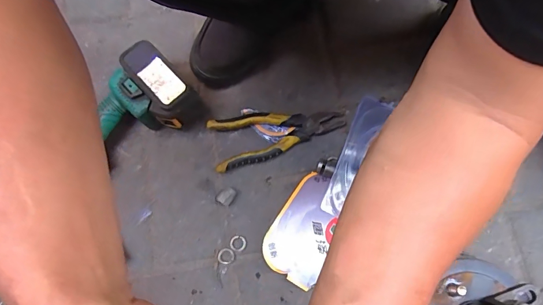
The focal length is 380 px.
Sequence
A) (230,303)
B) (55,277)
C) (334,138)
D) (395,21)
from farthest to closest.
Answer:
(395,21), (334,138), (230,303), (55,277)

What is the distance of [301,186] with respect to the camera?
0.529 meters

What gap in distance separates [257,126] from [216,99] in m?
0.083

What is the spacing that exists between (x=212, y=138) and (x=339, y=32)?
0.261 metres

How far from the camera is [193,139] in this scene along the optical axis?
1.835 feet

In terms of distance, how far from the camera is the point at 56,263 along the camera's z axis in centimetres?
16.8

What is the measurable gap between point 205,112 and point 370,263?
407mm

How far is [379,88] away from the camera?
57.4 cm

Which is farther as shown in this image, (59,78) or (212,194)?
(212,194)

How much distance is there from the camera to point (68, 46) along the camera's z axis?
0.230 metres

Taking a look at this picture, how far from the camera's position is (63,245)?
17.4 cm

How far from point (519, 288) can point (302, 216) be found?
284 mm

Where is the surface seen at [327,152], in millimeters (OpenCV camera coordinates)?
(83, 0, 549)

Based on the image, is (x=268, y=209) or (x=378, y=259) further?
(x=268, y=209)

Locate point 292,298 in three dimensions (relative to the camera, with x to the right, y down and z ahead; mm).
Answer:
(29, 196, 494)

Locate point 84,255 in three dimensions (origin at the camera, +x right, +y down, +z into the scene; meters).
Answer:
(-0.087, 0.049, 0.180)

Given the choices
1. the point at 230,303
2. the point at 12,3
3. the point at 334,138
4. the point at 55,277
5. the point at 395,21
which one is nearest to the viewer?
the point at 55,277

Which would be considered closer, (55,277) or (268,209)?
(55,277)

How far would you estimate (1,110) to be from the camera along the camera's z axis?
7.21 inches

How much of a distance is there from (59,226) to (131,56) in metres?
0.380

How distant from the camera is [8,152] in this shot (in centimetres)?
17.6

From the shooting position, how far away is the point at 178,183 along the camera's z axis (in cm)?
54.3

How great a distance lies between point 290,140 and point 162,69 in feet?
0.642
